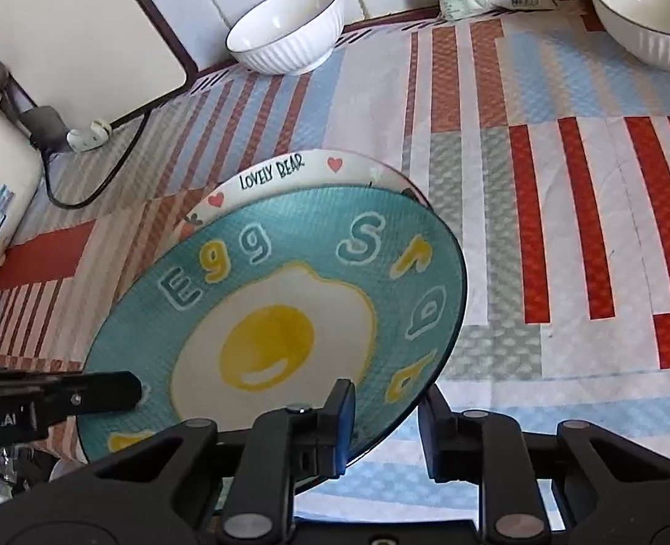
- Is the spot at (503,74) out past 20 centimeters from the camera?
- yep
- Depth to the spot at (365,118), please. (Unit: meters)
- 0.343 meters
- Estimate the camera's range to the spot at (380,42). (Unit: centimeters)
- 39.3 centimeters
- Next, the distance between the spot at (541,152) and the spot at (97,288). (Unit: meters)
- 0.386 meters
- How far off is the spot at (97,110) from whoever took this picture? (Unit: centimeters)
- 53.2 centimeters
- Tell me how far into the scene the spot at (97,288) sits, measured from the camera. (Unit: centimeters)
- 39.2 centimeters
